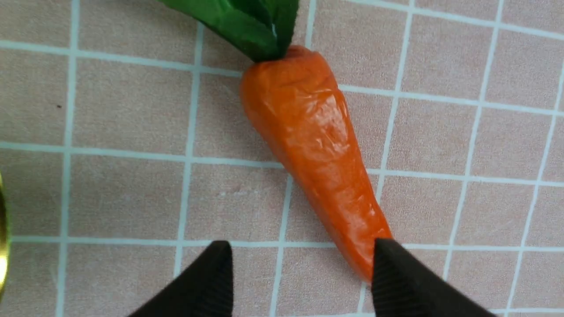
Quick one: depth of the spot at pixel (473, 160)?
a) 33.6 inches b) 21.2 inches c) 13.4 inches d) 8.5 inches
d
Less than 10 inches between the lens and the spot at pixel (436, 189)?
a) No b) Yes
b
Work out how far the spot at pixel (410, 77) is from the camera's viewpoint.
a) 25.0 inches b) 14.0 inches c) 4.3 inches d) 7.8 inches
d
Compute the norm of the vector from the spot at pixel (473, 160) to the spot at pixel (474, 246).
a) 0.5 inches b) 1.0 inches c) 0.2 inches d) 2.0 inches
d
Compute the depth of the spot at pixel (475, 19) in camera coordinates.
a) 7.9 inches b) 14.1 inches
a
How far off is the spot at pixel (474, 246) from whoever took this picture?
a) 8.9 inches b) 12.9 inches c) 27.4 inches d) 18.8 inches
a
